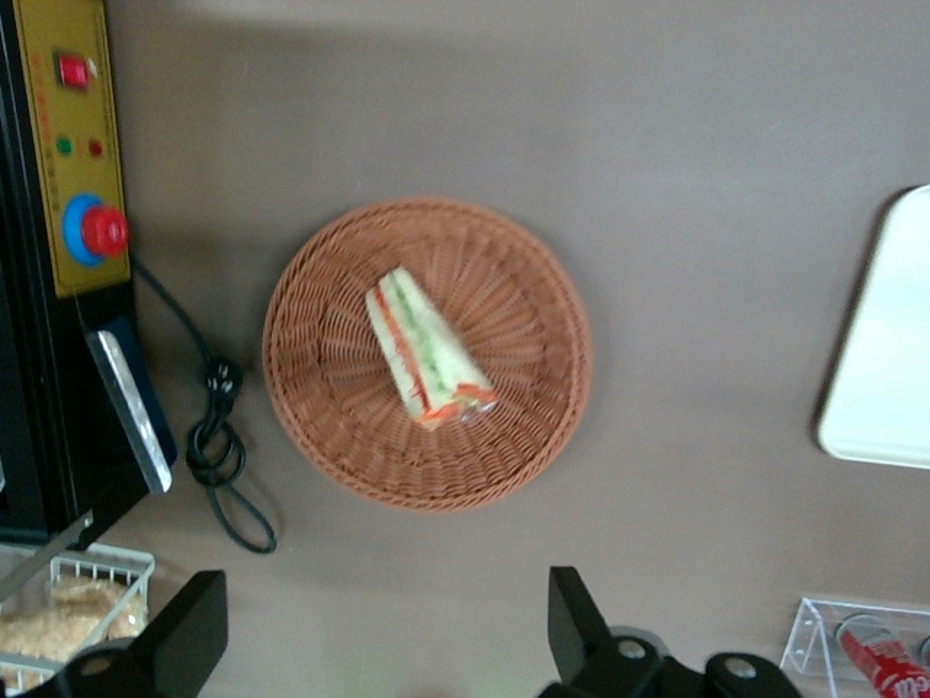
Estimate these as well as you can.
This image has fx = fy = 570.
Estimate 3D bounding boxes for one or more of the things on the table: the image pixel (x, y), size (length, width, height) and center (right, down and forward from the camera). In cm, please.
1. black power cord: [215, 452]; [30.8, 8.2, 2.6]; [-25.4, 6.0, 57.0] cm

